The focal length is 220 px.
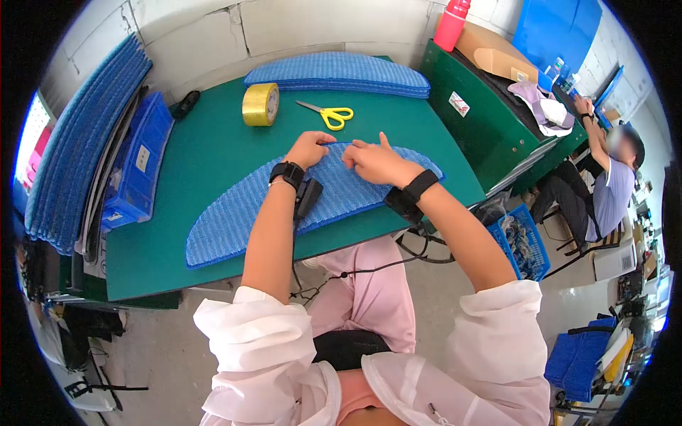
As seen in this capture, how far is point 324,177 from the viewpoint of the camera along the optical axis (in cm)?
39.8

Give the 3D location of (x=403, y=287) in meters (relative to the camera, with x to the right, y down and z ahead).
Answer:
(0.131, 0.166, 0.474)

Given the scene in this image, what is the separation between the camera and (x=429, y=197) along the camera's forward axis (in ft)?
0.949

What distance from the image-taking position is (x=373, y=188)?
38.6cm

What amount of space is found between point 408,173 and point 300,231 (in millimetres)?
191

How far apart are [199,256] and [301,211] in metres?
0.200

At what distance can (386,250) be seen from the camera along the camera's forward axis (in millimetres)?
486

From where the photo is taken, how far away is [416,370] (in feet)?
0.706

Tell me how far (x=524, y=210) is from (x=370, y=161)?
4.357 feet

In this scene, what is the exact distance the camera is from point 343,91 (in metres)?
0.509

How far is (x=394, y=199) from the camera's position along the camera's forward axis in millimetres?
342

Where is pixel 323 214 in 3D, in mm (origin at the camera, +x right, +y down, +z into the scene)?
(-39, -1, 363)

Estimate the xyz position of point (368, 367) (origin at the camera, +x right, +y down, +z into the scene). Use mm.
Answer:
(28, 201, 236)

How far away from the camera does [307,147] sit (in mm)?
357

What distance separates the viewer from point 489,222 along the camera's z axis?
3.561 ft
